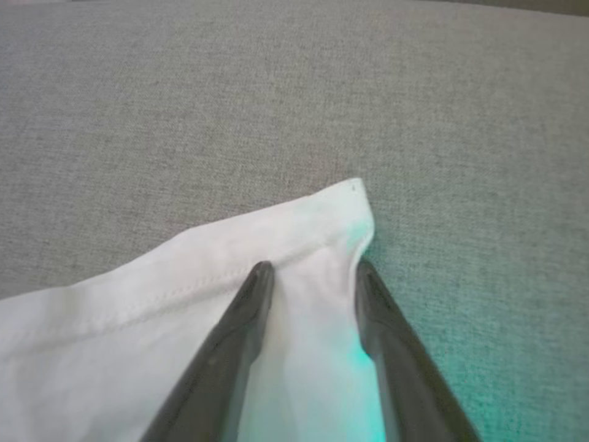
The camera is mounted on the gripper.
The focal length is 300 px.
measured depth of the white sleeve at pixel x=160, y=307:
11.0 cm
estimated depth of the spot at x=313, y=40:
14.1 cm
depth of the spot at x=260, y=297:
9.2 cm
